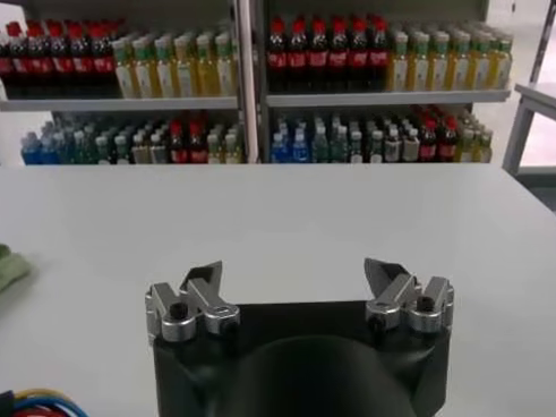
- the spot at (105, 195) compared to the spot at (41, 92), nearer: spot at (105, 195)
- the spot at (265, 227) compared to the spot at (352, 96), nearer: spot at (265, 227)
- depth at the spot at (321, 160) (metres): 1.47
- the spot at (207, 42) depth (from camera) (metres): 1.34
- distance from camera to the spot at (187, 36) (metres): 1.37
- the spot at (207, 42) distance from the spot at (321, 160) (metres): 0.59
